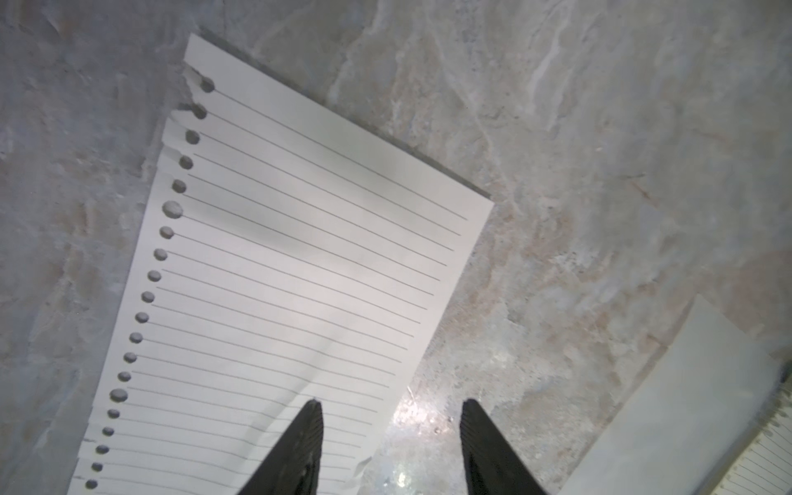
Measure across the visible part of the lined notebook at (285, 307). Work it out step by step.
True span ≈ 14.7 cm
Endpoints: (131, 265), (426, 346)
Span in the image = √((426 − 131)² + (346 − 265)²) = 306 px
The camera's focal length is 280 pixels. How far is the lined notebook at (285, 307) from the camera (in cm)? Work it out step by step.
Distance = focal length × true span / span in the image = 280 × 14.7 / 306 = 13.5 cm
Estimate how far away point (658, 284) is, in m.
0.179
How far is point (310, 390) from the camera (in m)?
0.153
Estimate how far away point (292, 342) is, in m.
0.144
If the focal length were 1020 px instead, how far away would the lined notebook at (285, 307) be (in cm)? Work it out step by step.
Distance = focal length × true span / span in the image = 1020 × 14.7 / 306 = 49.0 cm
